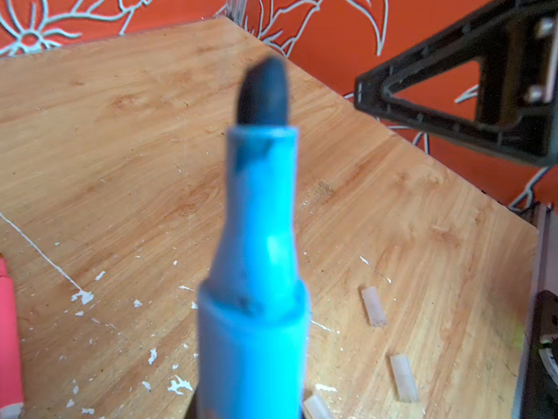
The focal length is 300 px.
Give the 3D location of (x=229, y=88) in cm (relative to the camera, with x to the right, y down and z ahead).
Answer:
(-8.6, -19.3, 49.9)

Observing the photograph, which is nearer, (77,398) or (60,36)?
(77,398)

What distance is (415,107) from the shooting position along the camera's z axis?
5.74 inches

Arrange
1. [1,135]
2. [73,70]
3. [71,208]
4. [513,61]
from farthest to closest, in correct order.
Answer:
1. [73,70]
2. [1,135]
3. [71,208]
4. [513,61]

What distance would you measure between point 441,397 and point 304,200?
0.762 ft

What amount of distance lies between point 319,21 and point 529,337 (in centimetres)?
60.3

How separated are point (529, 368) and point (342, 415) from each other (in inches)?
9.02

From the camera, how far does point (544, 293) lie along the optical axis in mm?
430

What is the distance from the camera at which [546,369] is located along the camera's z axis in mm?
355

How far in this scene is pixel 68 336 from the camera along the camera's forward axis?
0.217 metres

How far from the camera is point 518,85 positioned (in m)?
0.128

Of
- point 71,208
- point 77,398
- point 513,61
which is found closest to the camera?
point 513,61

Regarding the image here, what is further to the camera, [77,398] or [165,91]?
[165,91]

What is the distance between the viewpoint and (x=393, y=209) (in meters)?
0.445

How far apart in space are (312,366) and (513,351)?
239 mm

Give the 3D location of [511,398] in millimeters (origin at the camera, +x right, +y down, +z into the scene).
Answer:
(225, 174, 328)

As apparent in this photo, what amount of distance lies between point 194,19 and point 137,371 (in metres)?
0.677

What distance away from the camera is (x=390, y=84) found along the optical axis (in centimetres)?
15.0

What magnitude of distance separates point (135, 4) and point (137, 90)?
219 mm

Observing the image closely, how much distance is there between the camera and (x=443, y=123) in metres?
0.144

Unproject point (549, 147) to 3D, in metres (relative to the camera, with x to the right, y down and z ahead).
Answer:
(0.096, -0.021, 0.122)

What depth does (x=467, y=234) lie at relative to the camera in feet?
1.518

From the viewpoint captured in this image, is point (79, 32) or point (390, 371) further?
point (79, 32)
